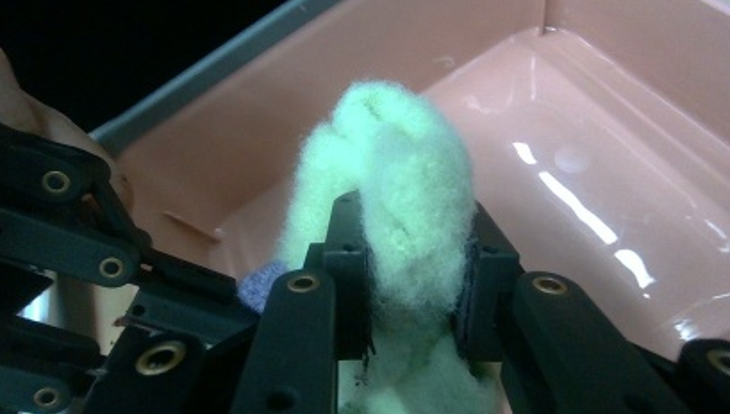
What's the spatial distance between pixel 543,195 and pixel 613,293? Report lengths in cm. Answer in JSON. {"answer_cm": 5.1}
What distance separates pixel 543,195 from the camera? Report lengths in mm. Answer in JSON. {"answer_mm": 182}
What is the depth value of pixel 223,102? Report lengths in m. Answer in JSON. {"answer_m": 0.179}
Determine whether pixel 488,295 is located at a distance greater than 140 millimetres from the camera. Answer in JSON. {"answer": false}
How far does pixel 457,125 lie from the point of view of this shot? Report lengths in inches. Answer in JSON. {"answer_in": 8.3}
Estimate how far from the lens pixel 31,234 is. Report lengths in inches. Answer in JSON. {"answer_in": 3.2}
